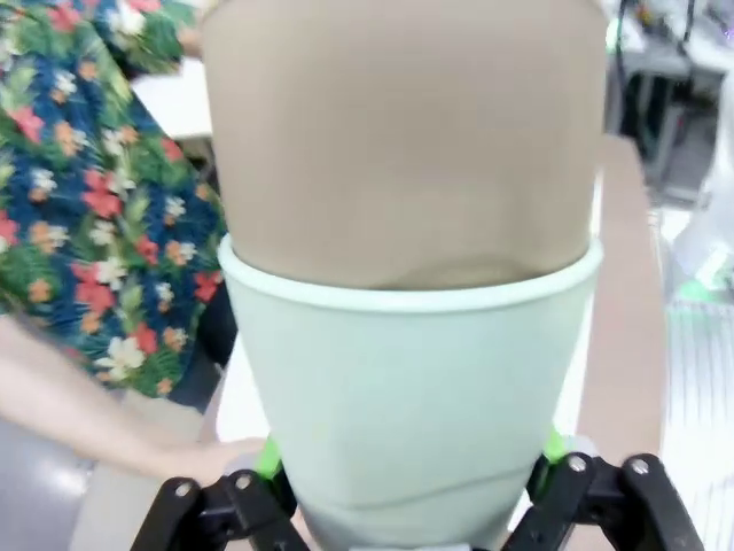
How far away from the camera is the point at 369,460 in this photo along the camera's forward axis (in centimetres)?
7.7

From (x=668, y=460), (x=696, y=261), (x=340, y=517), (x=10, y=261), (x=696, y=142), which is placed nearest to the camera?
(x=340, y=517)

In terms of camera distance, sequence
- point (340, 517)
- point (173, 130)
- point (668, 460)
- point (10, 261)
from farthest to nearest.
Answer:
point (173, 130)
point (668, 460)
point (10, 261)
point (340, 517)

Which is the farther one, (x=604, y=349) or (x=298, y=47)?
(x=604, y=349)

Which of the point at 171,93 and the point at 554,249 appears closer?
the point at 554,249

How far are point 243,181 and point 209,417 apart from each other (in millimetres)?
552

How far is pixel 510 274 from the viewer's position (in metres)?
0.066

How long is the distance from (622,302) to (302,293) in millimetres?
586

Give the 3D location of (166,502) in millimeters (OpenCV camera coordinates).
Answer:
(-48, 52, 81)

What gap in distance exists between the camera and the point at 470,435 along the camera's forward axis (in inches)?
2.92

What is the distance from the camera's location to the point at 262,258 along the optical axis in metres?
0.069

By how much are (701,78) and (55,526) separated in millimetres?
3543

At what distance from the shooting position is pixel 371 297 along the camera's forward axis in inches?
2.44

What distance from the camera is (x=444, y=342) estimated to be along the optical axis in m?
0.064

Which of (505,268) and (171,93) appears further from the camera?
(171,93)

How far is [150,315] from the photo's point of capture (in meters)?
0.598

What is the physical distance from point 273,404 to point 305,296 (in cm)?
3.2

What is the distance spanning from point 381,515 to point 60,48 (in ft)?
1.942

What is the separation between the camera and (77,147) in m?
0.424

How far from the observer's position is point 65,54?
370 millimetres

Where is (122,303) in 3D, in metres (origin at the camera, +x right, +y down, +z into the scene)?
(-0.366, 0.032, 0.545)

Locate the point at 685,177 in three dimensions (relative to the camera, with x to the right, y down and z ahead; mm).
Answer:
(1615, -534, 1634)

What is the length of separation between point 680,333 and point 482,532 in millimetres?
733
